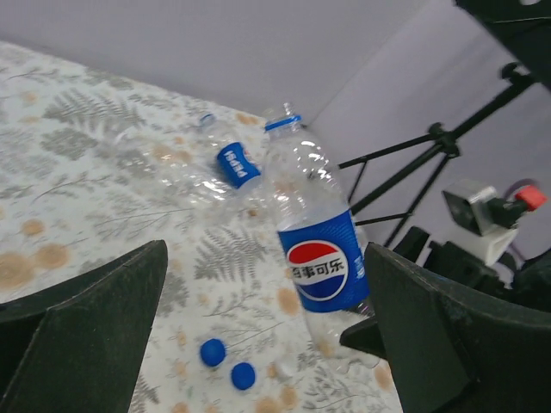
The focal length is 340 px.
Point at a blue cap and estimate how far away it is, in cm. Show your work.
Pixel: (244, 376)
Edge pixels: (237, 365), (249, 387)
Size in pixels = sqrt((249 - 237)^2 + (387 - 365)^2) = 25 px
Real size: about 2.9 cm
Depth = focal length * real size / size in pixels = 340 * 2.9 / 25 = 39.4 cm
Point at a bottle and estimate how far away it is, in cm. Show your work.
Pixel: (308, 210)
Edge pixels: (284, 250), (354, 227)
Size in pixels = sqrt((354 - 284)^2 + (250 - 227)^2) = 74 px
Real size: about 6.0 cm
Depth = focal length * real size / size in pixels = 340 * 6.0 / 74 = 27.6 cm
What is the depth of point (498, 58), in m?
0.693
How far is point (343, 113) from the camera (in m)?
0.946
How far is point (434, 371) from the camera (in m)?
0.086
